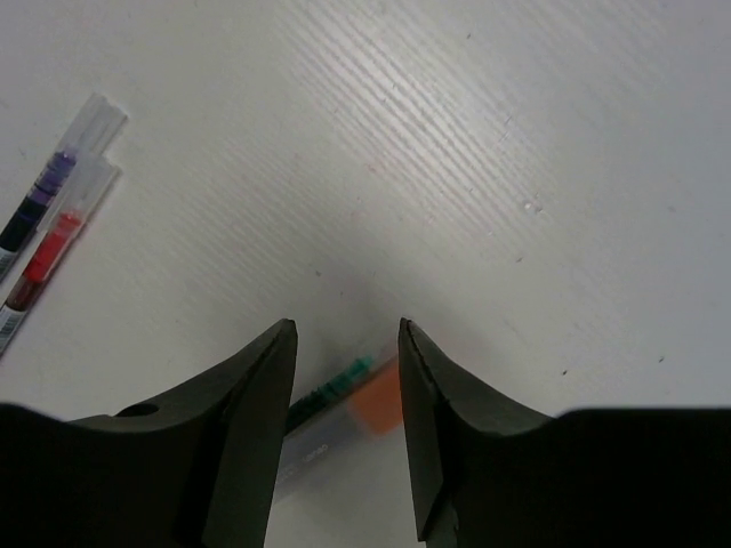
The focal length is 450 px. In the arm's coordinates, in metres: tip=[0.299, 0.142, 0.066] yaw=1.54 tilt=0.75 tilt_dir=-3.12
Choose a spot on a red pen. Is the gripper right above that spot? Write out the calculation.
Red pen: pixel (89, 182)
Going straight down, the gripper lands at: (358, 299)
Gap right in the image ≈ -0.119 m
Gap up in the image ≈ 0.051 m
Image right, in the arm's axes = (cos(yaw), sin(yaw)) = (cos(1.54), sin(1.54)) = (0.031, 1.000)
Image up, in the arm's axes = (-sin(yaw), cos(yaw)) = (-1.000, 0.031)
Move = gap right × image right + gap up × image up = -0.119 × (0.031, 1.000) + 0.051 × (-1.000, 0.031) = (-0.055, -0.117) m
New position = tip + move = (0.299, 0.142) + (-0.055, -0.117) = (0.244, 0.025) m
Length of the move = √((-0.055)² + (-0.117)²) = 0.129 m
Lined up (within 0.02 m)? 0.129 ≥ 0.02, so no
